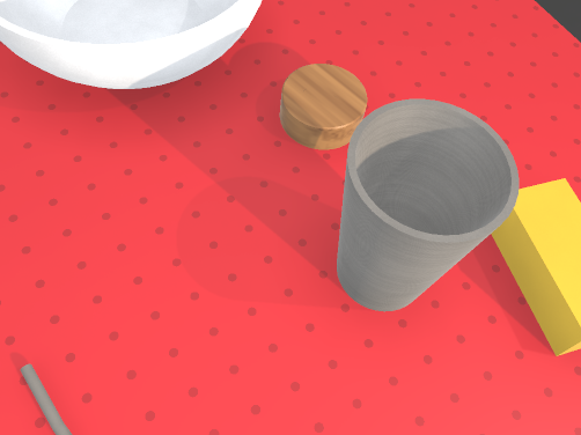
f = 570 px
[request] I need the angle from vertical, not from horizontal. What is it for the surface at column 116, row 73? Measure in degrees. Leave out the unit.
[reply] 14
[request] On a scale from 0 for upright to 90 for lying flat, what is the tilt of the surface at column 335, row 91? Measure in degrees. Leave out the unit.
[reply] 90
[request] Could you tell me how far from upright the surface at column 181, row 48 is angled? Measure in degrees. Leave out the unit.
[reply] 3
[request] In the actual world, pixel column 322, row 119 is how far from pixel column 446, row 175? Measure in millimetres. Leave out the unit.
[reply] 91
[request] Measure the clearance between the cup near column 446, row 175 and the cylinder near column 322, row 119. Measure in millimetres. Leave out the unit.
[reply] 55
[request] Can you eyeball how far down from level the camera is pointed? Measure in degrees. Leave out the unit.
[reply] 60
